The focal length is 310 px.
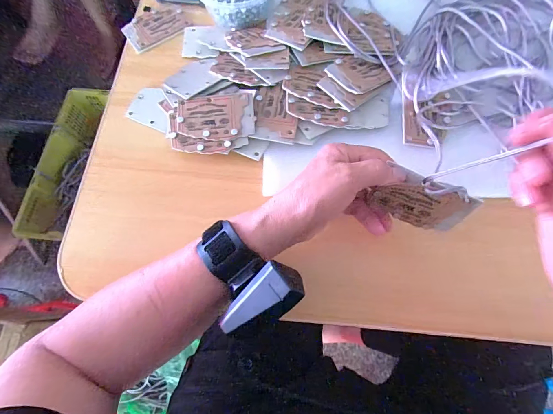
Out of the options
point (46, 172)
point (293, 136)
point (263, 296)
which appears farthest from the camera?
point (46, 172)

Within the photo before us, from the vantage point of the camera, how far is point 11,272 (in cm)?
96.2

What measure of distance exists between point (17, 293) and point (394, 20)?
4.166 feet

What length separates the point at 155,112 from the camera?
14.42 inches

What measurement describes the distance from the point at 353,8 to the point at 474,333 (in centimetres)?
41.0

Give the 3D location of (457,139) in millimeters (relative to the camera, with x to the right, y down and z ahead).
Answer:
(199, -75, 346)

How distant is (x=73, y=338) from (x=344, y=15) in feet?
1.459

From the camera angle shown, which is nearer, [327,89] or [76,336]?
[76,336]

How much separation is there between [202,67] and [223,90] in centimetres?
4.4

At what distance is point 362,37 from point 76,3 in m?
1.239

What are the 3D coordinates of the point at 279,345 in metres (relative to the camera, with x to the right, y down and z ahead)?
(0.005, 0.194, 0.439)

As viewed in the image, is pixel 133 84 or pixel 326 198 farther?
pixel 133 84

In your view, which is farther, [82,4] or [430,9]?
[82,4]

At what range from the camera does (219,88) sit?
0.363 meters

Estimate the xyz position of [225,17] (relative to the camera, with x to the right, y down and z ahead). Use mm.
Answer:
(-64, -240, 390)

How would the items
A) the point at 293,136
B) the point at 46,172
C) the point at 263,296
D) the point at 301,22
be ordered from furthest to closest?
1. the point at 46,172
2. the point at 301,22
3. the point at 293,136
4. the point at 263,296

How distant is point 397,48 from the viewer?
38.7 cm

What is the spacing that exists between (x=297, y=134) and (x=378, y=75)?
124mm

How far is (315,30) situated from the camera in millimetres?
371

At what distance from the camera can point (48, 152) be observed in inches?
34.40

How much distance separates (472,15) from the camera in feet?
1.308

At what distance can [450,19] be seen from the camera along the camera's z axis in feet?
1.290

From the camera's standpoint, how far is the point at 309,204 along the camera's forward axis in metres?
0.246
